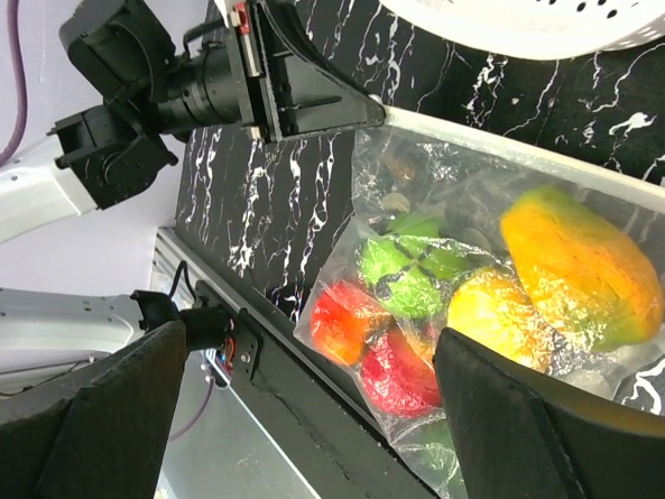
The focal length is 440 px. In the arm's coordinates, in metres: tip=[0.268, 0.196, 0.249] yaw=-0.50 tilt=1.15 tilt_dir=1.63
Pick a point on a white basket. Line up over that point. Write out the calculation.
White basket: pixel (628, 27)
Going straight down, the gripper lands at: (534, 306)
Error right in the image ≈ 0.058 m
Error up in the image ≈ 0.132 m
Image right, in the arm's axes = (cos(yaw), sin(yaw)) = (cos(-0.50), sin(-0.50)) = (0.878, -0.479)
Image up, in the arm's axes = (-sin(yaw), cos(yaw)) = (0.479, 0.878)
Move = error right · image right + error up · image up = 0.058 · (0.878, -0.479) + 0.132 · (0.479, 0.878) = (0.114, 0.088) m
Goal = tip + move = (0.268, 0.196) + (0.114, 0.088) = (0.382, 0.284) m
Distance to move = √(0.114² + 0.088²) = 0.144 m
Lined up before the move (within 0.02 m)? 0.144 ≥ 0.02, so no
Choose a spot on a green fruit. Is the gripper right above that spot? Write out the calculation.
Green fruit: pixel (409, 268)
Going straight down, the gripper lands at: (534, 306)
Error right in the image ≈ -0.082 m
Error up in the image ≈ 0.025 m
Image right, in the arm's axes = (cos(yaw), sin(yaw)) = (cos(-0.50), sin(-0.50)) = (0.878, -0.479)
Image up, in the arm's axes = (-sin(yaw), cos(yaw)) = (0.479, 0.878)
Move = error right · image right + error up · image up = -0.082 · (0.878, -0.479) + 0.025 · (0.479, 0.878) = (-0.060, 0.061) m
Goal = tip + move = (0.268, 0.196) + (-0.060, 0.061) = (0.208, 0.257) m
Distance to move = √((-0.060)² + 0.061²) = 0.086 m
Lined up (within 0.02 m)? 0.086 ≥ 0.02, so no
